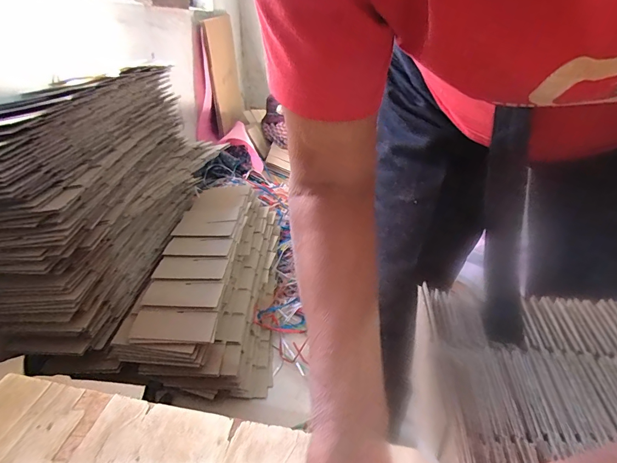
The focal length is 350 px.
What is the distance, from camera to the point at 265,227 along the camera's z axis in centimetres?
123.7

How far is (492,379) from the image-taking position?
300mm

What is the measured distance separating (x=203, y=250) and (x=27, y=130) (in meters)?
0.503

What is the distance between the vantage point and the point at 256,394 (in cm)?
84.1

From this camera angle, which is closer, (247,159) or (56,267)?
(56,267)

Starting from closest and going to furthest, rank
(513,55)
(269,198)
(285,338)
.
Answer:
(513,55), (285,338), (269,198)

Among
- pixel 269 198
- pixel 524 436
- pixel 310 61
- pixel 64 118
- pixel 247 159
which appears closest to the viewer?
pixel 310 61

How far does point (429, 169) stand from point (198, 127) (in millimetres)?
1630

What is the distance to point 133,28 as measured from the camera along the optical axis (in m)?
1.184

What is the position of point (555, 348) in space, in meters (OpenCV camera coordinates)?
(0.234, 0.111, 0.331)

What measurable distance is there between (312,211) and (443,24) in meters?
0.160

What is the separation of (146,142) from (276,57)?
0.788 m

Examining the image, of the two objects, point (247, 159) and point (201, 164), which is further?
point (247, 159)

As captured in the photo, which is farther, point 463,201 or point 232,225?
point 232,225

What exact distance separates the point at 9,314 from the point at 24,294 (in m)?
0.075

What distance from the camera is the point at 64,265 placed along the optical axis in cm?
63.6

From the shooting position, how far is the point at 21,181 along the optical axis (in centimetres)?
53.0

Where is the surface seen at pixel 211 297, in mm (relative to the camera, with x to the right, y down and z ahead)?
(-227, 155, 825)

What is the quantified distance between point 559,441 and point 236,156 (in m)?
1.707

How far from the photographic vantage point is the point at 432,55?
212 mm

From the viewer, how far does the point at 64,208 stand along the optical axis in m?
0.575

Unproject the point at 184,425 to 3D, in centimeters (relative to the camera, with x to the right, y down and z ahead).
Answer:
(-15.0, 23.4, 42.4)

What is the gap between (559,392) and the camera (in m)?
0.296
